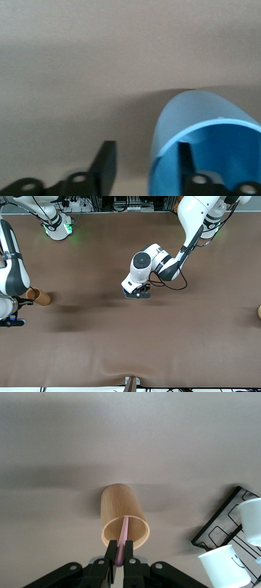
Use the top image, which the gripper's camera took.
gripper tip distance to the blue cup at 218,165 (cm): 7.3
